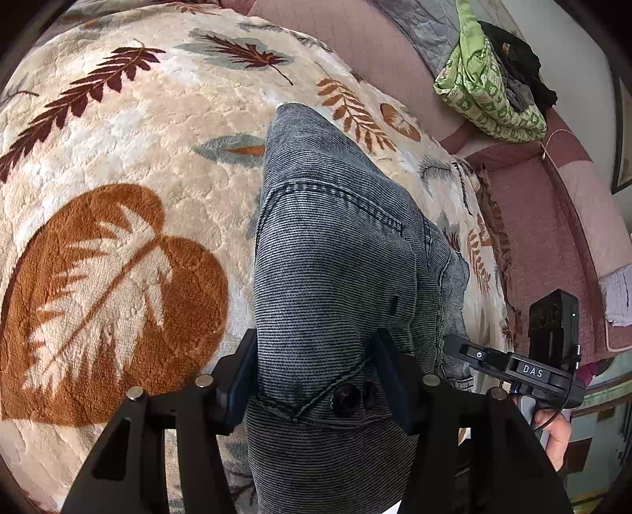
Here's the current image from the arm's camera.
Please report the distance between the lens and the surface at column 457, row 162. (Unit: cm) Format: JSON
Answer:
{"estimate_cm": 61.4}
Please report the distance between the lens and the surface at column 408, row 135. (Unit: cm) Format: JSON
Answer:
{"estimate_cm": 38.7}
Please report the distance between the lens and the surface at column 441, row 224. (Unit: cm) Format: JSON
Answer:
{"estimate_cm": 33.6}
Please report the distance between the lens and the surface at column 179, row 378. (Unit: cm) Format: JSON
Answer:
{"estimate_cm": 9.1}
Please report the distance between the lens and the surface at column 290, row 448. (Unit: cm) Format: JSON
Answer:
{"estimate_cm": 7.7}
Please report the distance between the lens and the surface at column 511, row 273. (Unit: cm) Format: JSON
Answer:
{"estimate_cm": 56.0}
